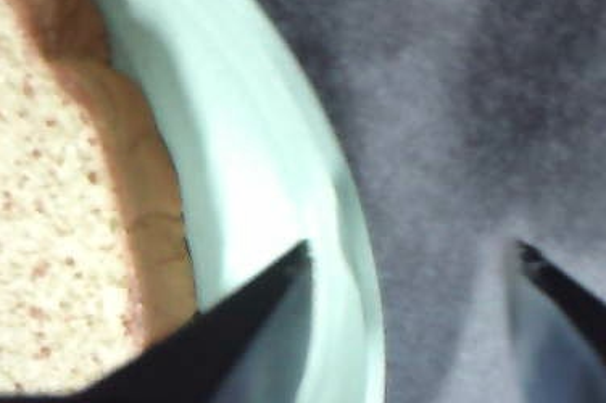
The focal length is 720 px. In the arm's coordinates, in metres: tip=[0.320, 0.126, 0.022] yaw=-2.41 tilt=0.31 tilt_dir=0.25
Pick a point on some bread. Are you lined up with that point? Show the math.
Bread: pixel (36, 270)
Where the gripper would land: (426, 237)
Gap right in the picture ≈ -0.070 m
Gap up in the picture ≈ -0.007 m
Picture right, in the arm's axes = (cos(yaw), sin(yaw)) = (cos(-2.41), sin(-2.41)) = (-0.744, -0.668)
Picture up, in the arm's axes = (-sin(yaw), cos(yaw)) = (0.668, -0.744)
Move = gap right × picture right + gap up × picture up = -0.070 × (-0.744, -0.668) + (-0.007) × (0.668, -0.744) = (0.047, 0.052) m
Goal = tip + move = (0.320, 0.126) + (0.047, 0.052) = (0.367, 0.178) m
Distance to move = √(0.047² + 0.052²) = 0.070 m
Lined up (within 0.02 m)? 0.070 ≥ 0.02, so no
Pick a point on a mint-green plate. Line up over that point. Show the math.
Mint-green plate: pixel (240, 116)
Where the gripper would land: (426, 237)
Gap right in the picture ≈ -0.035 m
Gap up in the picture ≈ 0.024 m
Picture right, in the arm's axes = (cos(yaw), sin(yaw)) = (cos(-2.41), sin(-2.41)) = (-0.744, -0.668)
Picture up, in the arm's axes = (-sin(yaw), cos(yaw)) = (0.668, -0.744)
Move = gap right × picture right + gap up × picture up = -0.035 × (-0.744, -0.668) + 0.024 × (0.668, -0.744) = (0.042, 0.006) m
Goal = tip + move = (0.320, 0.126) + (0.042, 0.006) = (0.362, 0.132) m
Distance to move = √(0.042² + 0.006²) = 0.042 m
Lined up to begin with (within 0.02 m)? 0.042 ≥ 0.02, so no
